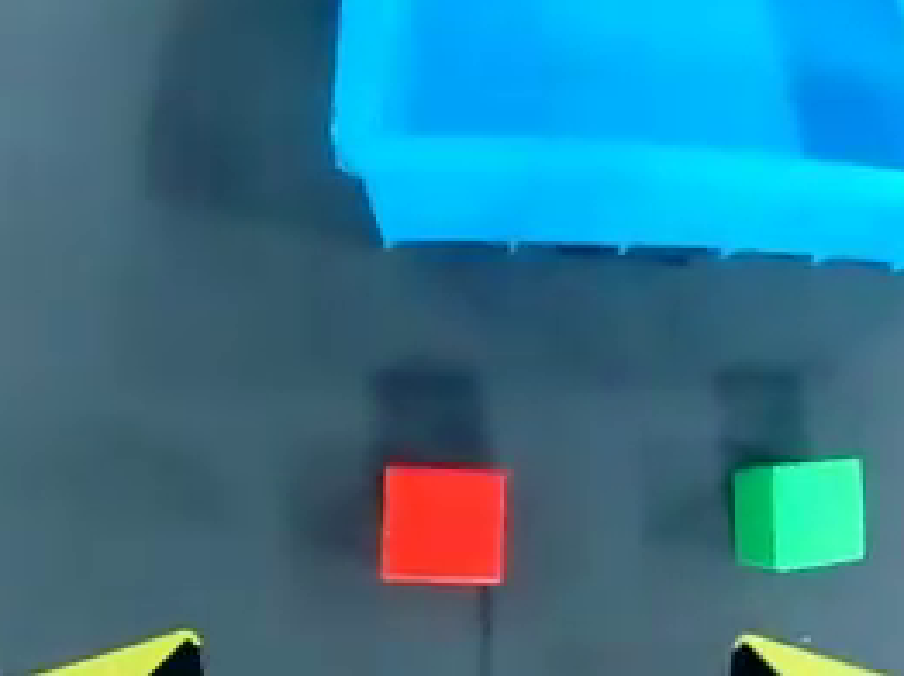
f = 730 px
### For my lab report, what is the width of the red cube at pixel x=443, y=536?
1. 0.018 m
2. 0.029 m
2.

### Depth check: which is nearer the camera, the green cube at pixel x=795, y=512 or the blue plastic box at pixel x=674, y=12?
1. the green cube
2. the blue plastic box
1.

